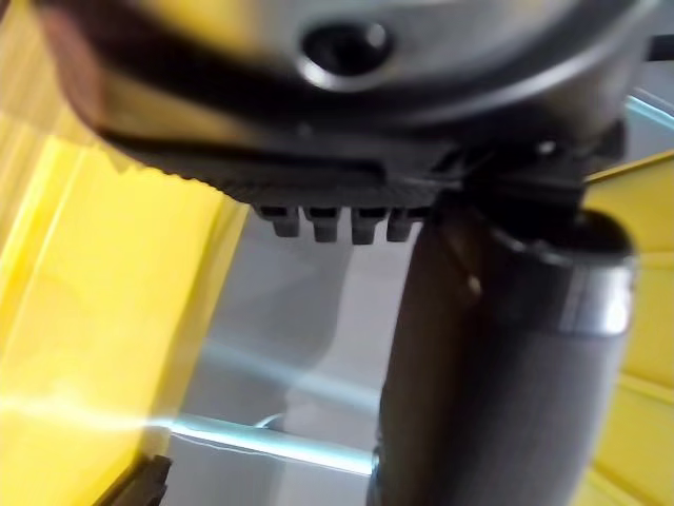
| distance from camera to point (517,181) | 5.3 centimetres |
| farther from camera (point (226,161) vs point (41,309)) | Point (41,309) |
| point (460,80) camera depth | 4.3 centimetres |
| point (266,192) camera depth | 6.6 centimetres |
